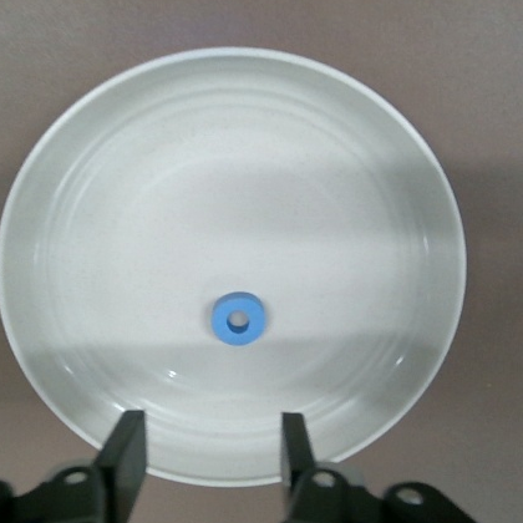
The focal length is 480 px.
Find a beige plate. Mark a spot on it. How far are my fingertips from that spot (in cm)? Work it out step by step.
Where the fingertips would meet: at (215, 440), depth ≈ 16.4 cm
Beige plate: at (95, 188), depth ≈ 20.5 cm
Forward = object depth − fingertip depth = 20.5 − 16.4 = 4.1 cm
Right of the fingertips ≈ -5.4 cm
Down from the fingertips ≈ -9.2 cm
Straight-line distance = √(forward² + right² + down²) = √(4.1² + (-5.4)² + (-9.2)²) = 11.4 cm
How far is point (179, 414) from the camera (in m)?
0.24
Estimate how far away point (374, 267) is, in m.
0.22
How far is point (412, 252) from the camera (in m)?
0.21
